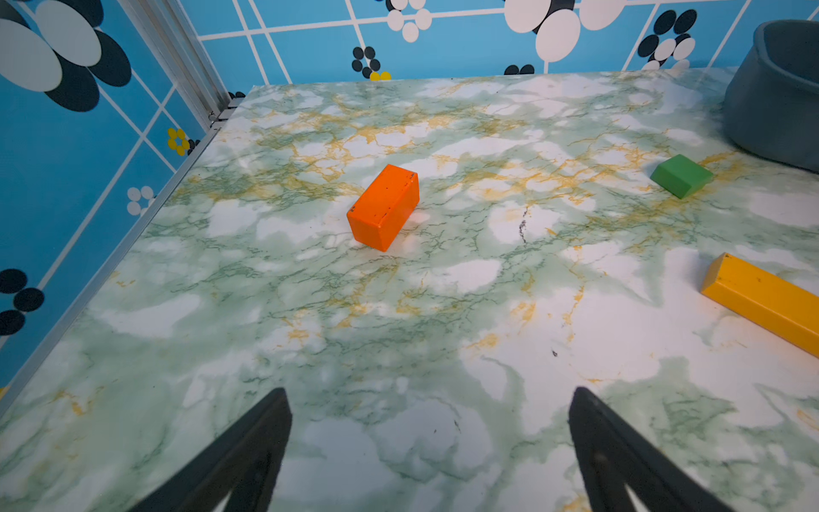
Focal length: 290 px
> Please state the horizontal and vertical adjustment that aligns the gripper's axis with the small green cube.
Right by 217 mm; up by 24 mm
> Quick check: fingertips to the small green cube, along the approach axis, how far?
177 mm
